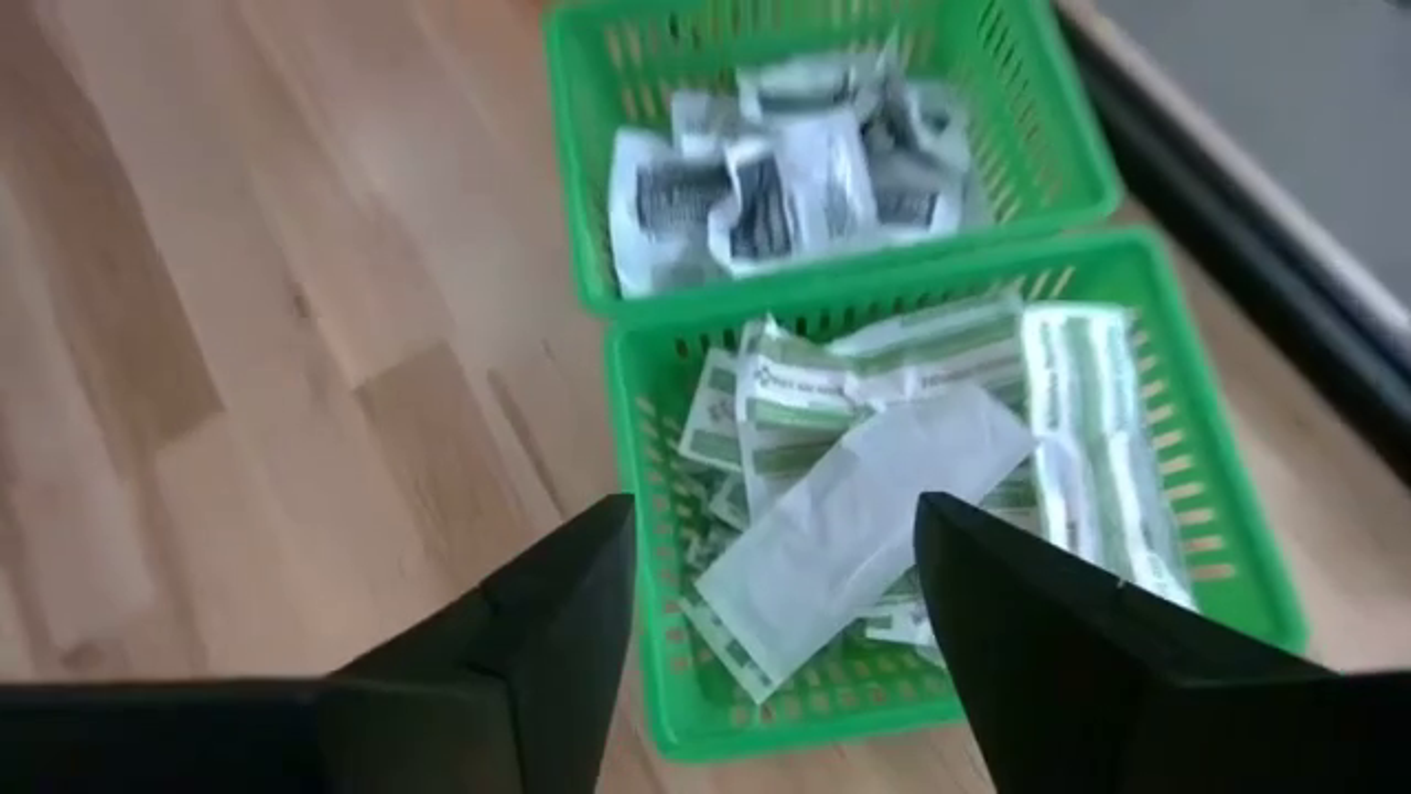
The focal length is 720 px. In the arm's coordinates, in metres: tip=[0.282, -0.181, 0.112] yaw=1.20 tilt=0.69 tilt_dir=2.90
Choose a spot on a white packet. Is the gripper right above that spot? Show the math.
White packet: at (821, 554)
Going straight down, the gripper lands at: (789, 565)
Error right in the image ~ 0.007 m
Error up in the image ~ 0.003 m
Image right, in the arm's axes = (cos(yaw), sin(yaw)) = (cos(1.20), sin(1.20)) = (0.362, 0.932)
Image up, in the arm's axes = (-sin(yaw), cos(yaw)) = (-0.932, 0.362)
Move = error right * image right + error up * image up = 0.007 * (0.362, 0.932) + 0.003 * (-0.932, 0.362) = (0.000, 0.008) m
Target = tip + move = (0.282, -0.181) + (0.000, 0.008) = (0.282, -0.173) m
Length of the move = sqrt(0.000**2 + 0.008**2) = 0.008 m
Lined up (within 0.02 m)? 0.008 < 0.02, so yes
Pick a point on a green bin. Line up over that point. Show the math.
Green bin: at (865, 693)
Going straight down, the gripper lands at: (789, 565)
Error right in the image ~ 0.017 m
Error up in the image ~ -0.030 m
Image right, in the arm's axes = (cos(yaw), sin(yaw)) = (cos(1.20), sin(1.20)) = (0.362, 0.932)
Image up, in the arm's axes = (-sin(yaw), cos(yaw)) = (-0.932, 0.362)
Move = error right * image right + error up * image up = 0.017 * (0.362, 0.932) + (-0.030) * (-0.932, 0.362) = (0.034, 0.005) m
Target = tip + move = (0.282, -0.181) + (0.034, 0.005) = (0.316, -0.176) m
Length of the move = sqrt(0.034**2 + 0.005**2) = 0.034 m
Lined up to begin with (within 0.02 m)? 0.034 >= 0.02, so no
